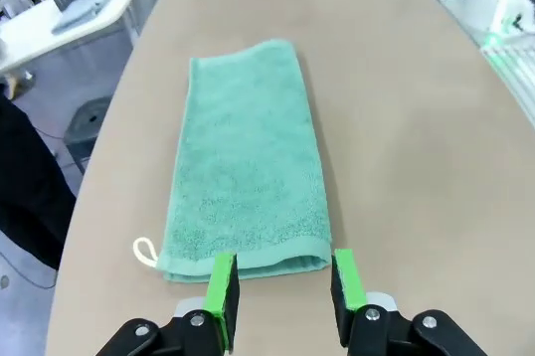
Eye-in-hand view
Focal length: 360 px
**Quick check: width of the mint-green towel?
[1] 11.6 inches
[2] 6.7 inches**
[2]

